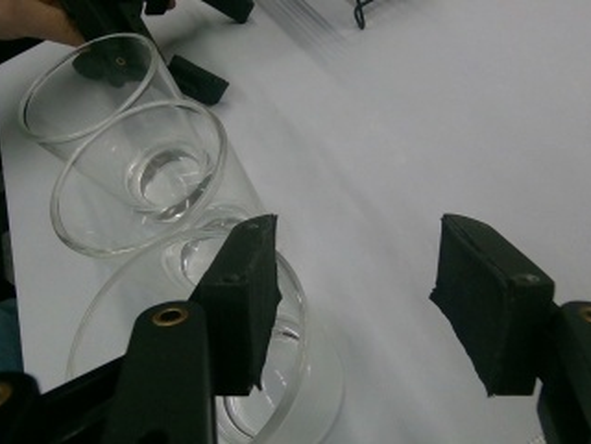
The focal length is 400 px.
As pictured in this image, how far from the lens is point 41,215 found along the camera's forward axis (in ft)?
0.97

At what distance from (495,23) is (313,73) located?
0.423ft

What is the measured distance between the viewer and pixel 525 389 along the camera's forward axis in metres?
0.07

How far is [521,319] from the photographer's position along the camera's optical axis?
6.8 centimetres

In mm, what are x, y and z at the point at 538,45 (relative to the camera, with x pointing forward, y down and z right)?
(241, -112, 154)

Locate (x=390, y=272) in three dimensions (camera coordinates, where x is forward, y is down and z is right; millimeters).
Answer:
(197, 25, 48)

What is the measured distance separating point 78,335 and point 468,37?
301mm

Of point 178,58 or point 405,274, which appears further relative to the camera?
point 178,58

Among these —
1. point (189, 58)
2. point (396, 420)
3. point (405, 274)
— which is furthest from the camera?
point (189, 58)

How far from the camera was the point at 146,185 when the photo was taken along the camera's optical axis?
10.36 inches

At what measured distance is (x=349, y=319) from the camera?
0.628 ft

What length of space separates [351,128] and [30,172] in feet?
0.83

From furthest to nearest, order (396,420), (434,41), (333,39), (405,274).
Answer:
1. (333,39)
2. (434,41)
3. (405,274)
4. (396,420)

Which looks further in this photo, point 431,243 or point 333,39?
point 333,39

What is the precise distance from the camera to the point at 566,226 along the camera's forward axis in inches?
7.13

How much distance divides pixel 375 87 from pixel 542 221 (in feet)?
0.44

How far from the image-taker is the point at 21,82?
15.98 inches

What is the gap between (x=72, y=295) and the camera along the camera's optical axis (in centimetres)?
25.2

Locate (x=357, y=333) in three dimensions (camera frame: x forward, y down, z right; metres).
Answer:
(0.187, 0.052, 0.029)

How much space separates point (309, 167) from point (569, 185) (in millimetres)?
141

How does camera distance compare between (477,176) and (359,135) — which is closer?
(477,176)

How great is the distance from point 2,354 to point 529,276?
283 mm

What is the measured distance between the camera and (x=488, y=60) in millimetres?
247
